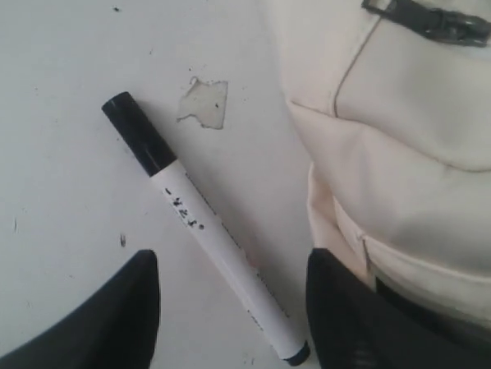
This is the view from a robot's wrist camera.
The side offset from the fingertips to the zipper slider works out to 0.064 meters right.
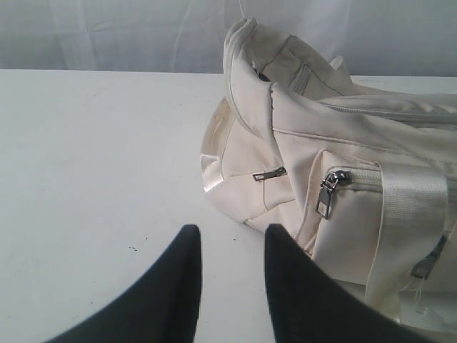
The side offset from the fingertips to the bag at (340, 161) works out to 0.073 meters right.
